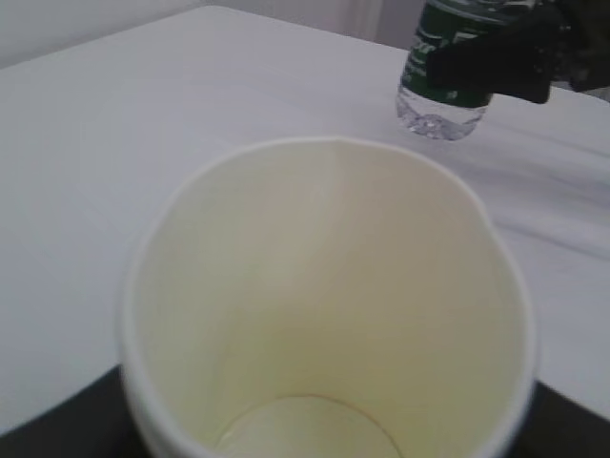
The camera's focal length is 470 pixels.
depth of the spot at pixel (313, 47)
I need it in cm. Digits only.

62.3

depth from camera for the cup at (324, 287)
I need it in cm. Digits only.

12.9

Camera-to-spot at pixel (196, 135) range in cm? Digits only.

38.4

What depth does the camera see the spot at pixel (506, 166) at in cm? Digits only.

40.3

